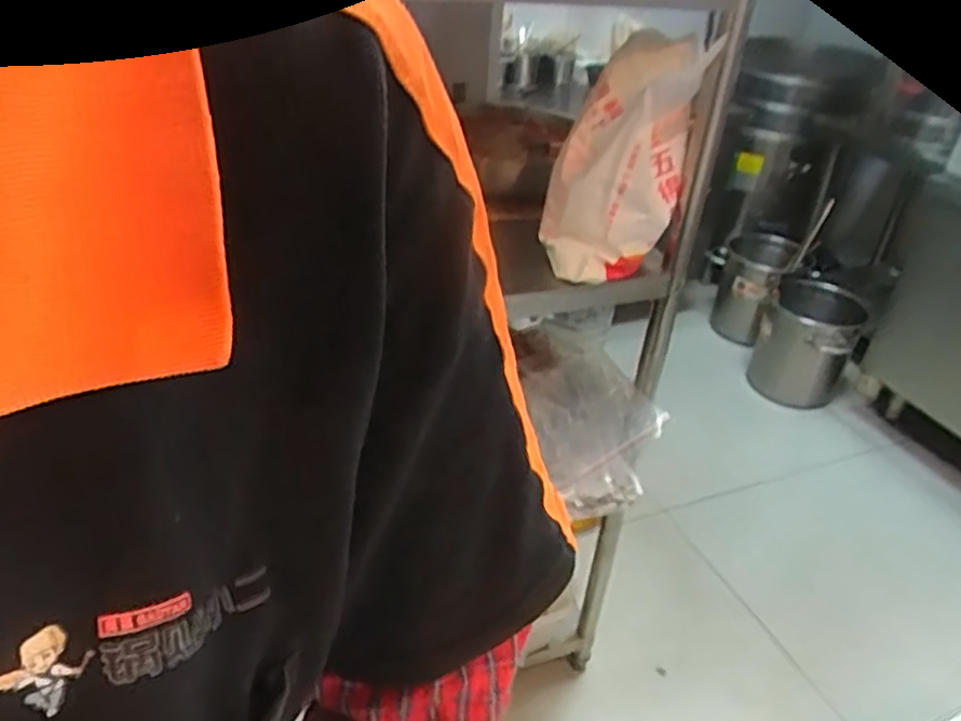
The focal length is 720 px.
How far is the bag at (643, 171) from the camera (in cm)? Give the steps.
Edge pixels: (659, 32), (583, 283)
True size: about 33.6 cm
Apparent size = sqrt((659 - 583)^2 + (283 - 32)^2) = 262 px
Depth = focal length * true size / apparent size = 720 * 33.6 / 262 = 92.3 cm
